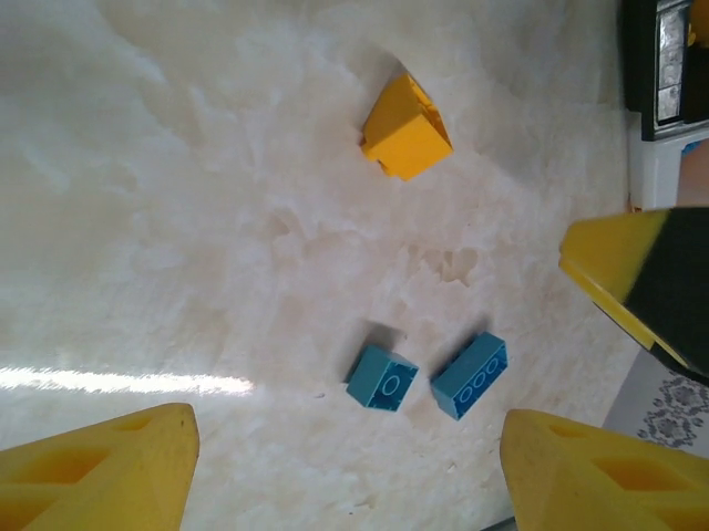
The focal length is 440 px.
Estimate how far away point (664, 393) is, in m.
0.727
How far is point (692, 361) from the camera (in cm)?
13.8
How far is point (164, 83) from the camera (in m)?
0.151
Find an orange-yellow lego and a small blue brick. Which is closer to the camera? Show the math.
Orange-yellow lego: pixel (404, 132), depth ≈ 19.4 cm
Small blue brick: pixel (481, 362), depth ≈ 32.1 cm
Comparison: 19.4 < 32.1
Answer: orange-yellow lego
